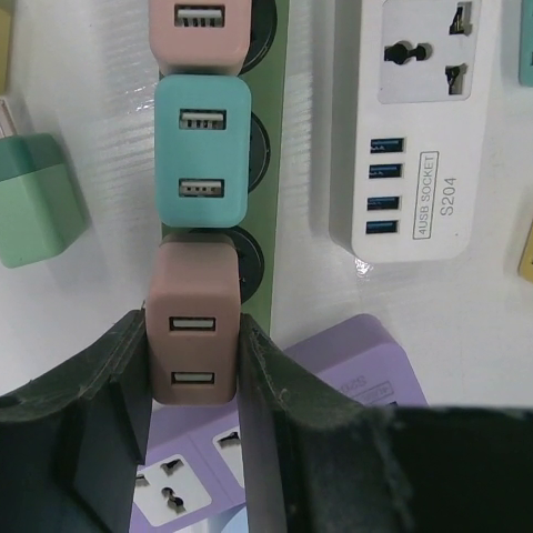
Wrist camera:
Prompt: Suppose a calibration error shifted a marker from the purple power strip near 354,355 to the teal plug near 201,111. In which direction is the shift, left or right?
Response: left

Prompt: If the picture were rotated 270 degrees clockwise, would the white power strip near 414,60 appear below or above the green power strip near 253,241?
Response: above

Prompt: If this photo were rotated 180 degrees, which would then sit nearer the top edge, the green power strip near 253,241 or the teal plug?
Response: the green power strip

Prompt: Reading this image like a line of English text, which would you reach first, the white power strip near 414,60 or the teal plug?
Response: the teal plug

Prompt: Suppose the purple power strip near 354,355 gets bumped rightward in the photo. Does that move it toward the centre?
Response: no

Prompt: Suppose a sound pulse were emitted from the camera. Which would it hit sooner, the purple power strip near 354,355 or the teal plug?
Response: the teal plug

